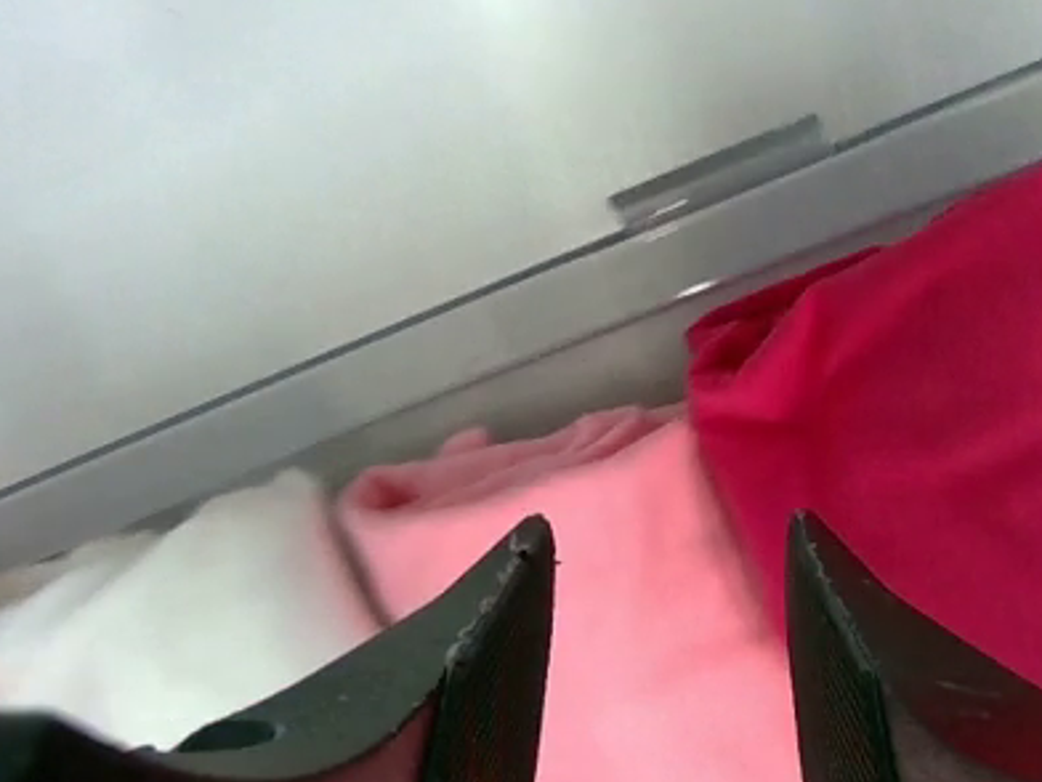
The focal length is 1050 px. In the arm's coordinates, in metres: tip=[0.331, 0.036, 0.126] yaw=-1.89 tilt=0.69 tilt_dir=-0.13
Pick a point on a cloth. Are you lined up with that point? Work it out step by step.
Cloth: at (1014, 400)
Where the gripper would land if lowered straight down: (715, 425)
Gap right in the image ≈ 0.058 m
Gap up in the image ≈ 0.011 m
Image right, in the arm's axes = (cos(yaw), sin(yaw)) = (cos(-1.89), sin(-1.89)) = (-0.314, -0.949)
Image up, in the arm's axes = (-sin(yaw), cos(yaw)) = (0.949, -0.314)
Move = gap right · image right + gap up · image up = 0.058 · (-0.314, -0.949) + 0.011 · (0.949, -0.314) = (-0.008, -0.058) m
New position = tip + move = (0.331, 0.036) + (-0.008, -0.058) = (0.323, -0.022) m
Length of the move = √((-0.008)² + (-0.058)²) = 0.059 m
Lined up (within 0.02 m)? 0.059 ≥ 0.02, so no
